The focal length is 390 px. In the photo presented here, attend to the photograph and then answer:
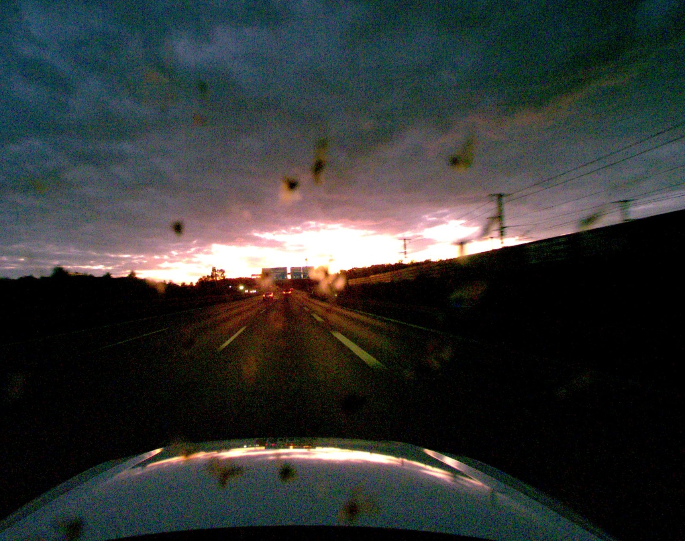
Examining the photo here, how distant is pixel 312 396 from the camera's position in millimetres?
5495

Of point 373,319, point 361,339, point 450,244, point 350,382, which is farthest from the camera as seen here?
point 373,319

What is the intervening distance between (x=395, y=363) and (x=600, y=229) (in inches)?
1059

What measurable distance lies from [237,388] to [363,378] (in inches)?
85.6

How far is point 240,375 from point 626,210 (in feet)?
260

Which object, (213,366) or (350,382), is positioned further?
(213,366)

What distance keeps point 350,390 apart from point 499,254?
38792mm

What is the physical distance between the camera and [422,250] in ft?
57.6

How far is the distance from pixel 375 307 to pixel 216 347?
1898 cm

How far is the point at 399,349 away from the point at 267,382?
4.72 metres

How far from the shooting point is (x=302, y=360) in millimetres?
8432

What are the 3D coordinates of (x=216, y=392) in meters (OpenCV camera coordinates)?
(-1.92, 1.84, 5.59)

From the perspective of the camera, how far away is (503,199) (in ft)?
192

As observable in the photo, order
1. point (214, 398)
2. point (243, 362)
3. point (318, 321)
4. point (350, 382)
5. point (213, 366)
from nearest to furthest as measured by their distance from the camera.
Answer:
point (214, 398)
point (350, 382)
point (213, 366)
point (243, 362)
point (318, 321)

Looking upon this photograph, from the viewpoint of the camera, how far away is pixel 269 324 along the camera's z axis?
1761 centimetres

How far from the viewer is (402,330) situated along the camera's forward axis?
1476cm

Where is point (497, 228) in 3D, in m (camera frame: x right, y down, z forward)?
(21.18, -5.58, 58.65)

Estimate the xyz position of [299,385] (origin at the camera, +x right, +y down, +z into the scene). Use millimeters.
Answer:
(-702, 1813, 6048)

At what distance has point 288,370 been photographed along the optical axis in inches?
286

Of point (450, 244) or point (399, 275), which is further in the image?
point (399, 275)

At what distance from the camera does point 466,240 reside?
51.6ft

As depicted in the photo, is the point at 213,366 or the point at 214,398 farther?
the point at 213,366

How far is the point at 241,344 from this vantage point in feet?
35.7
